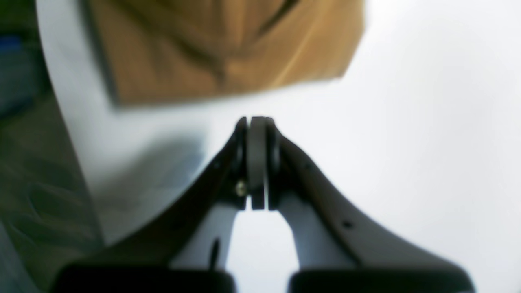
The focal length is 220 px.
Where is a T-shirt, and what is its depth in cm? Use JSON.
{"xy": [224, 52], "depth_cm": 14.1}
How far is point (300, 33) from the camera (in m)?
0.138
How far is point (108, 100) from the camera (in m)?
0.153
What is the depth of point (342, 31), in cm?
14.0
